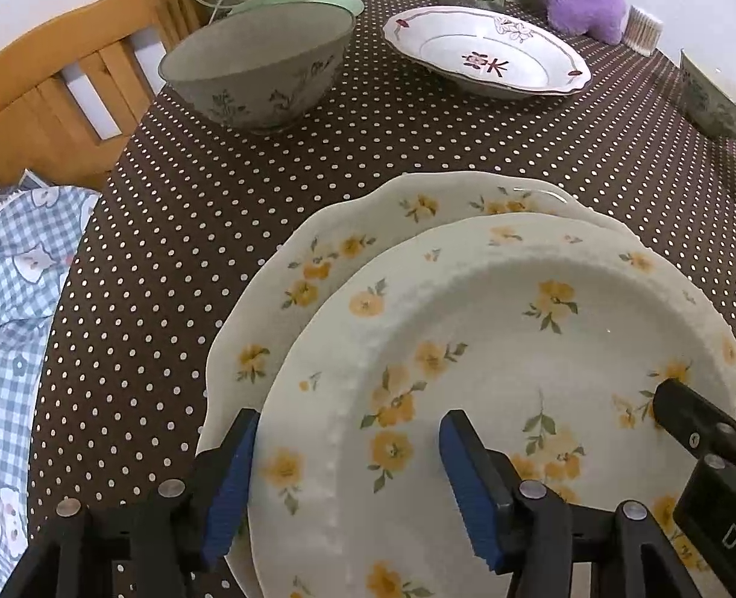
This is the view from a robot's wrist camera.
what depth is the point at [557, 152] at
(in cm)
21.3cm.
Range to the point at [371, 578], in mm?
84mm.
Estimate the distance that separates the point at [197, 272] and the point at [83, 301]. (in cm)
8.2cm.
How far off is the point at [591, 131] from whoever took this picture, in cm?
22.9cm.
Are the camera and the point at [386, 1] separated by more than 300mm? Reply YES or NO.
YES.
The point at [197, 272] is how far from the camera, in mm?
179mm.
